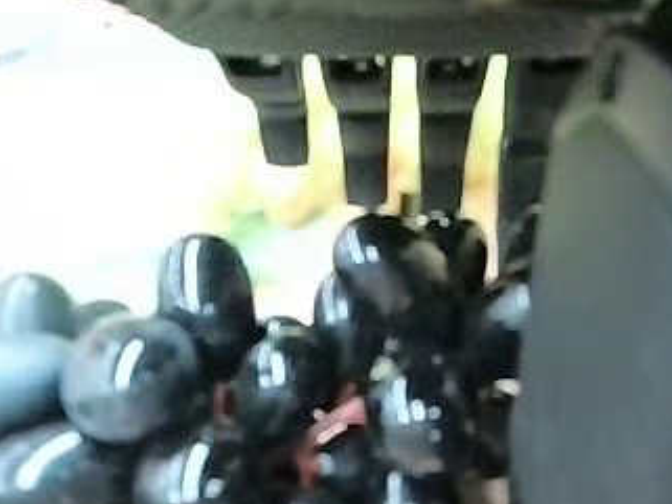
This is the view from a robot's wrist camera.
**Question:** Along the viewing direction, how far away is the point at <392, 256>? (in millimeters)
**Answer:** 116

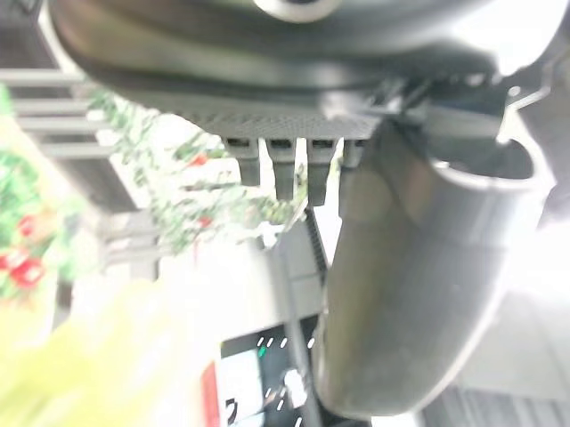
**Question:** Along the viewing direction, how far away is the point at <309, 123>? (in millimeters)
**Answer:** 70

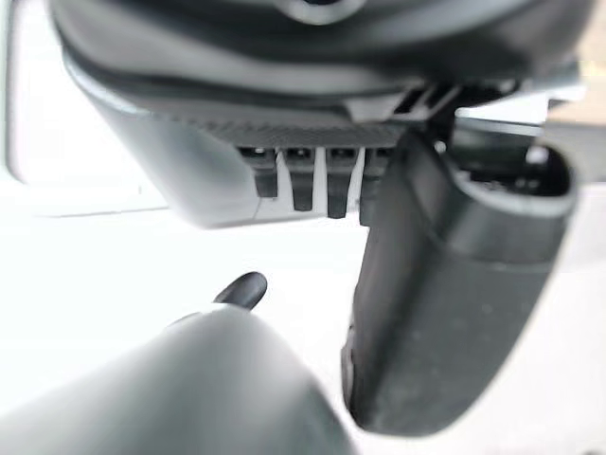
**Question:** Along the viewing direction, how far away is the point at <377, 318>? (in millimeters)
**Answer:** 71

